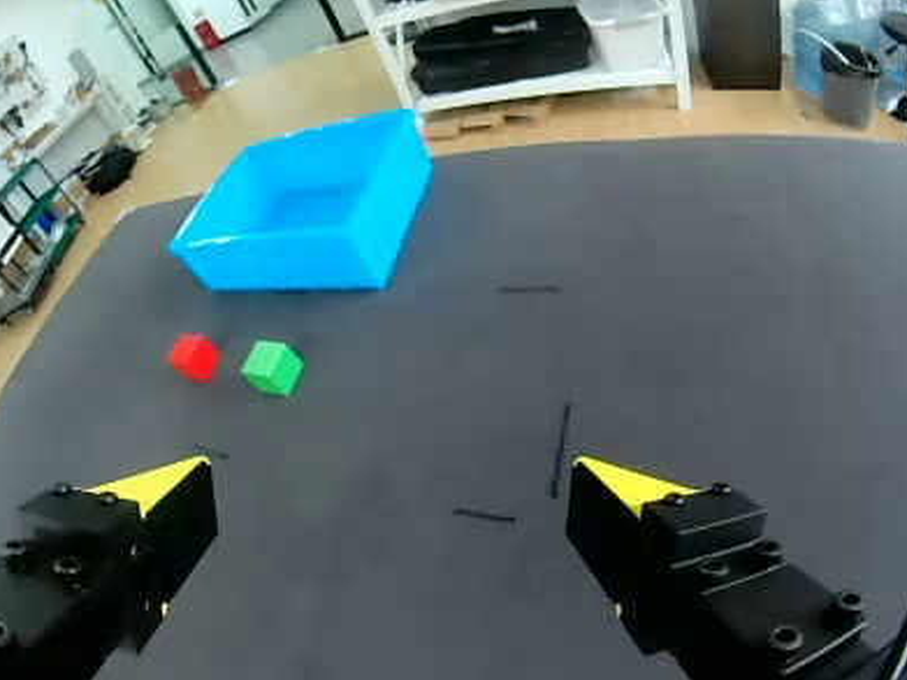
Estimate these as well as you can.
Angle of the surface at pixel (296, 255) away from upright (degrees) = 2
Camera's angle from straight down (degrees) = 40
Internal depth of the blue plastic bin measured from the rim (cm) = 7.3
